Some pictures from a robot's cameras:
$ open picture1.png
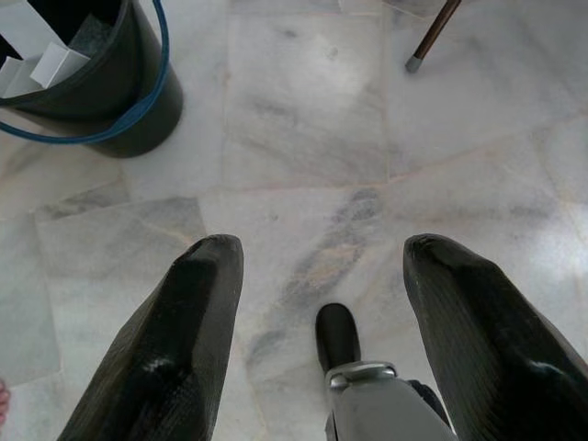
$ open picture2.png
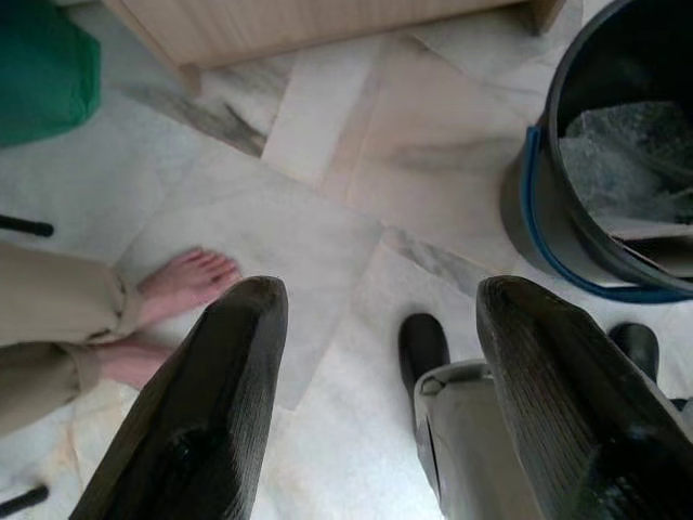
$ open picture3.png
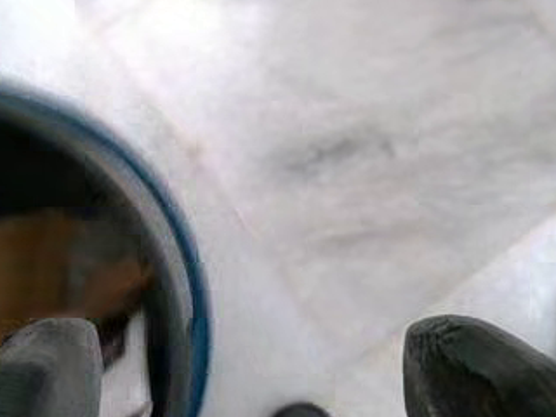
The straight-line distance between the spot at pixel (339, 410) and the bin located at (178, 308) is 28.2 centimeters.
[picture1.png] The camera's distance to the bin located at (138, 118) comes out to 59.7 centimeters.
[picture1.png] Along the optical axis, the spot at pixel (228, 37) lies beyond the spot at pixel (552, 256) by 12.4 centimeters.
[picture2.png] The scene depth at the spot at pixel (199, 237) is 70.1 centimeters.
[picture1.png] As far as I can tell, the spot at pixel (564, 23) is 79.8 centimeters from the camera.
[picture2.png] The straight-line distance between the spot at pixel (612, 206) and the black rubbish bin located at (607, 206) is 0.5 centimeters.
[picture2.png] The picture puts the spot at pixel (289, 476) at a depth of 64.7 centimeters.
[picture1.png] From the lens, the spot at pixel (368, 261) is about 66.5 centimeters away.
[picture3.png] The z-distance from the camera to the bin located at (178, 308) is 39.1 centimeters.
